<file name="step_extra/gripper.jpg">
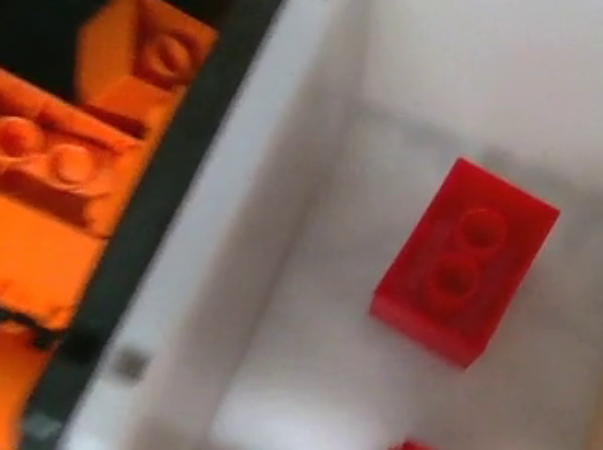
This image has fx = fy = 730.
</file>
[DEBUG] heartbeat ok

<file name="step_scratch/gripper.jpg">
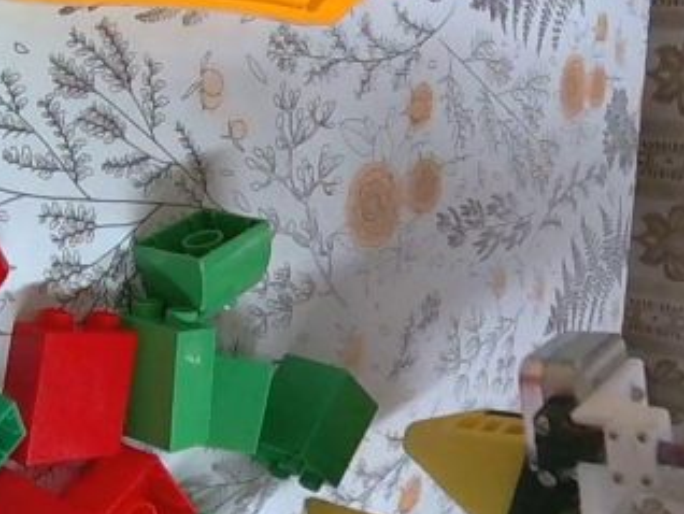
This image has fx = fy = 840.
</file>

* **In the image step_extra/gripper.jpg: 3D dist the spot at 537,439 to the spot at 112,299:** 0.128 metres
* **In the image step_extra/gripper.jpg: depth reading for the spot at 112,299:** 0.133 metres
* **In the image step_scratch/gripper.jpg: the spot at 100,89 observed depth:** 0.261 metres
